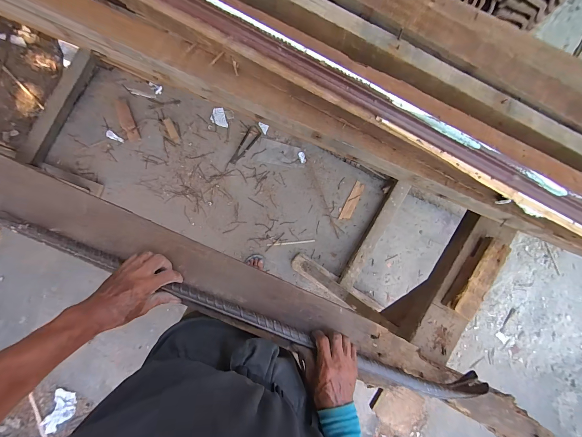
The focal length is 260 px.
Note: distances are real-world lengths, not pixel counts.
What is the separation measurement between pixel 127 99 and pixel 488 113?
1.50m

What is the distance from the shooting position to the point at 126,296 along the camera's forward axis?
1.314 ft

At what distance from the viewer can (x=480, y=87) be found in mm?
476

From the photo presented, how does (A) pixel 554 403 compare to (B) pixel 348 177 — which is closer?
(B) pixel 348 177

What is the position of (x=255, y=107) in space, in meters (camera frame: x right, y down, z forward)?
(-0.070, -0.223, 0.522)

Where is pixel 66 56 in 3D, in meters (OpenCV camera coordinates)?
(-1.116, -0.805, 1.296)

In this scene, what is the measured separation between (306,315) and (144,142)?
4.043 feet

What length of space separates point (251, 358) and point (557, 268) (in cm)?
205.3

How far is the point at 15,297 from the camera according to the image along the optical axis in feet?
3.96

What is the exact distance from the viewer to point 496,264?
0.60 m

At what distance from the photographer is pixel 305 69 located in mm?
442

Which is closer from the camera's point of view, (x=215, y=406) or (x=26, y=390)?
(x=215, y=406)

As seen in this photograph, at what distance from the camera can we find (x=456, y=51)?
0.48m

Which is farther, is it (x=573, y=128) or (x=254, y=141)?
(x=254, y=141)

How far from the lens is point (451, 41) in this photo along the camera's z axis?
0.47m

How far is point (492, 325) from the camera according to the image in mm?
1492

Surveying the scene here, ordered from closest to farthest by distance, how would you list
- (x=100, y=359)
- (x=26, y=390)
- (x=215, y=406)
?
(x=215, y=406) → (x=26, y=390) → (x=100, y=359)

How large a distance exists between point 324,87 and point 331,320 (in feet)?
1.43

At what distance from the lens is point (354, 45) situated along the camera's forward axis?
0.48 m

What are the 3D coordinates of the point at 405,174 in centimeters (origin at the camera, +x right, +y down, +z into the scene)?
(23.6, -9.1, 53.6)

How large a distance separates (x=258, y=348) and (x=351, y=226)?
3.367 feet

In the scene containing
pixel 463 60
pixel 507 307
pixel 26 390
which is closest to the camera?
pixel 26 390

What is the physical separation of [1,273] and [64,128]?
2.356 ft
